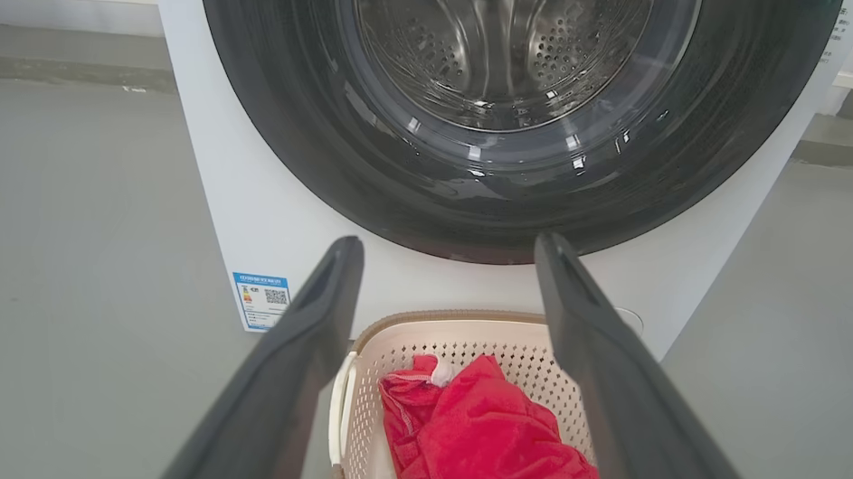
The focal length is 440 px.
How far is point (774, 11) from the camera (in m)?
0.310
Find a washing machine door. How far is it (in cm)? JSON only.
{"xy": [277, 86], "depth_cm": 36.3}
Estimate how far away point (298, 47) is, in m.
0.359
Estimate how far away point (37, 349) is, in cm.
55.8
